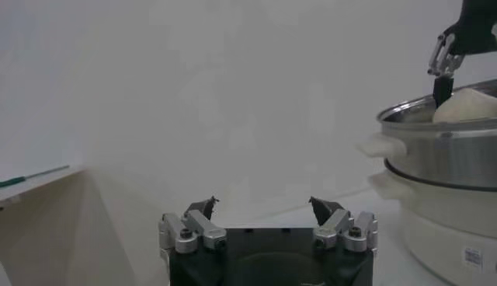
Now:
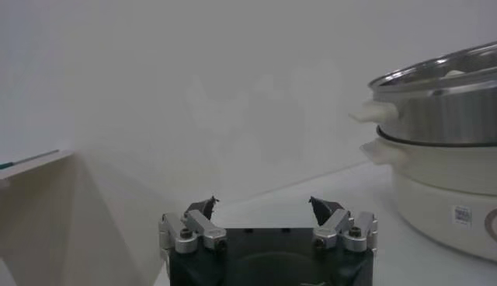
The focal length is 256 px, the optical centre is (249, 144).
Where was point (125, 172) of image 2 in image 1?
[132, 189]
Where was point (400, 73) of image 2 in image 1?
[408, 105]
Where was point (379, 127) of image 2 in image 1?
[387, 160]
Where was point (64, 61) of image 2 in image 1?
[80, 81]
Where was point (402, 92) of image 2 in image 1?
[411, 130]
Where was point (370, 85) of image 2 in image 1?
[377, 117]
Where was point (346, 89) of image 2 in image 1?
[354, 115]
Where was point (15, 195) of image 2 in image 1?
[24, 208]
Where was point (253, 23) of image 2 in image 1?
[263, 49]
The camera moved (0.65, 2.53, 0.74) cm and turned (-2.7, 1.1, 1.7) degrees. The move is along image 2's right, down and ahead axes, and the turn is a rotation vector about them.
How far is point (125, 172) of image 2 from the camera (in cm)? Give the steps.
In image 1: (132, 189)
Lens distortion: small
Without the rotation = (132, 189) rotated by (2.7, -1.1, -1.7) degrees = (128, 181)
Parallax in y = 181 - 172 = 9 px, too small to triangulate
Estimated depth ≈ 69.2 cm
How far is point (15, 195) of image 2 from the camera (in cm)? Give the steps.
In image 1: (24, 208)
Lens distortion: small
Without the rotation = (24, 208) rotated by (2.7, -1.1, -1.7) degrees = (20, 203)
Parallax in y = 203 - 195 = 8 px, too small to triangulate
Estimated depth ≈ 70.7 cm
